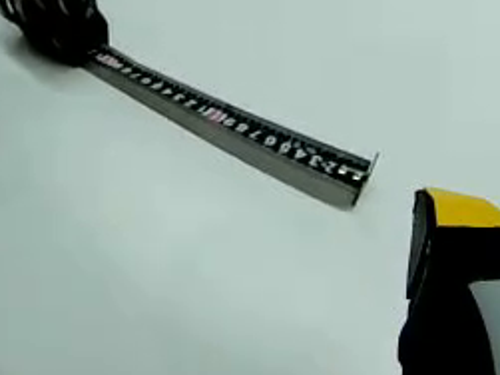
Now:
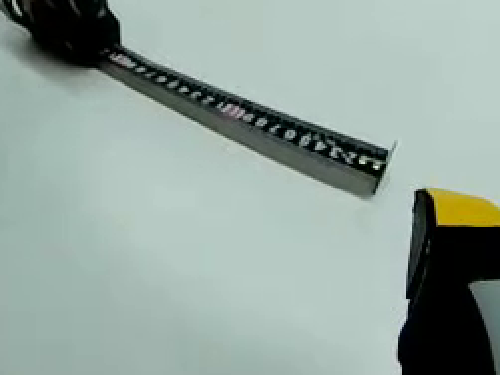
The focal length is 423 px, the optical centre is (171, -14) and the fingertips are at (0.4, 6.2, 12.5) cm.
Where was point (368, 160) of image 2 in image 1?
[349, 170]
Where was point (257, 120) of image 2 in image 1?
[239, 126]
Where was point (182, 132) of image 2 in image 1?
[166, 136]
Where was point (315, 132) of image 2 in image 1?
[296, 140]
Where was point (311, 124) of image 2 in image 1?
[293, 132]
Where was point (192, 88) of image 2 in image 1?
[175, 91]
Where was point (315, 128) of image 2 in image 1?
[297, 136]
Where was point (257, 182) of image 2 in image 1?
[242, 189]
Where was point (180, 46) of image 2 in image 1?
[173, 50]
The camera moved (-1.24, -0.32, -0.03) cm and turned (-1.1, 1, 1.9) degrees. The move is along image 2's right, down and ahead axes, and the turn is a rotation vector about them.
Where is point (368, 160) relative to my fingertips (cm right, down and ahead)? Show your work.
In image 1: (349, 170)
Lens distortion: too large to triangulate
Depth ≈ 20.2 cm
Right of the camera ≈ 10.9 cm
Down from the camera ≈ 9.6 cm
Offset = (right, down, depth) - fingertips = (10.9, 9.6, 20.2) - (0.4, 6.2, 12.5) = (10.5, 3.4, 7.7) cm
Would the fingertips close on that exact spot? no
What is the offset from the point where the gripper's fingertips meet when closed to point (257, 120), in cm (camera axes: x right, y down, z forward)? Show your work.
In image 1: (239, 126)
Lens distortion: small
Without the rotation = (239, 126) rotated by (1.1, -1, -1.9) degrees = (235, 114)
Shift in x = 235 - 257 = -22 px
Pixels from centre = 235 - 171 = 64 px
Depth = (focal length · move right - pixels from centre · move ahead) / shift = (423 · (-1.24) - 64 · (-0.03)) / (-22) = (-524.52 - (-1.92)) / (-22) = -522.6 / (-22) = 23.8 cm
Right of the camera ≈ 5.1 cm
Down from the camera ≈ 8.0 cm
Offset = (right, down, depth) - fingertips = (5.1, 8.0, 23.8) - (0.4, 6.2, 12.5) = (4.7, 1.8, 11.3) cm
Would the fingertips close on that exact spot? no
